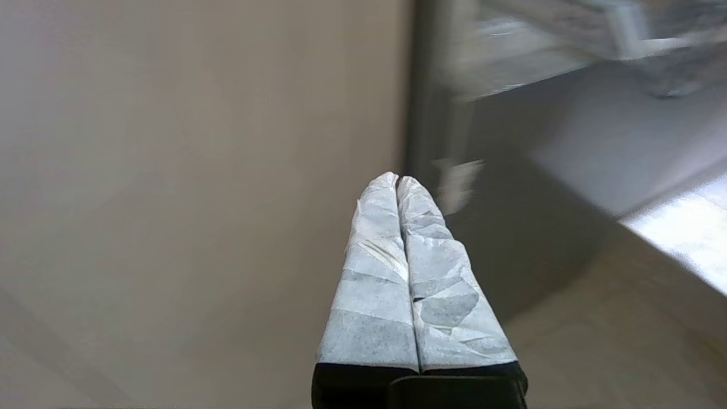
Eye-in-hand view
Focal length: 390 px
Prompt: If you measured from the camera, would the surface at (387, 40) or the surface at (136, 92) be closer?
Response: The surface at (136, 92) is closer to the camera.

Prompt: Can you tell how far the surface at (271, 378) is from the camera, in m? A rough figure will do.
Response: Maybe 0.87 meters.

Prompt: please estimate depth for the surface at (80, 172)
Answer in m. A rough figure will do.
Response: That's 0.42 meters.

Prompt: Check whether the distance from the camera to the surface at (308, 49) is below 0.2 meters.
Response: no

Prompt: The surface at (39, 267) or the surface at (597, 346): which one is farther away from the camera?
Response: The more distant is the surface at (597, 346).

Prompt: Let me check the distance from the surface at (80, 172) to the surface at (308, 49). Answer in m. A rough figure will do.
Response: Around 0.28 meters, point to point.

